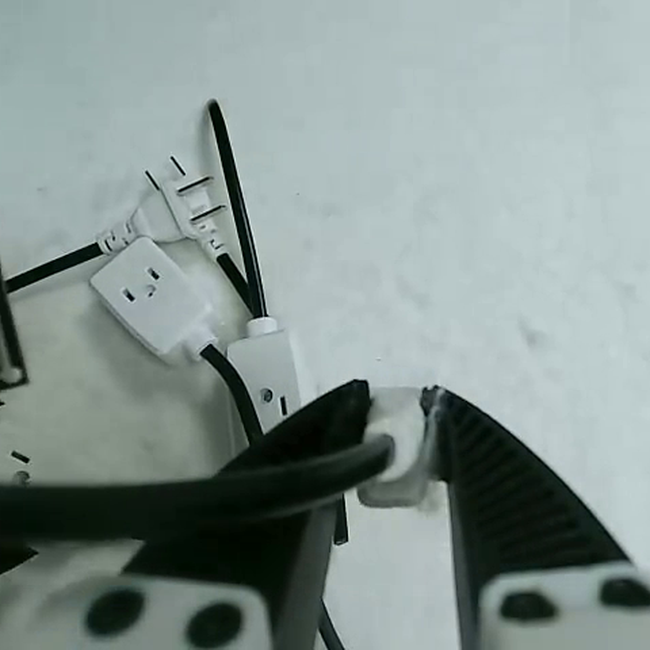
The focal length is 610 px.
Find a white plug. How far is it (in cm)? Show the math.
Pixel: (144, 287)
Endpoints: (116, 257), (201, 350)
Size in the image = √((201 - 116)² + (350 - 257)²) = 126 px
Actual size ≈ 5.2 cm
Depth = focal length · actual size / size in the image = 610 · 5.2 / 126 = 25.2 cm
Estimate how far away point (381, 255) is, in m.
0.263
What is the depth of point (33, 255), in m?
0.264
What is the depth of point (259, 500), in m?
0.089
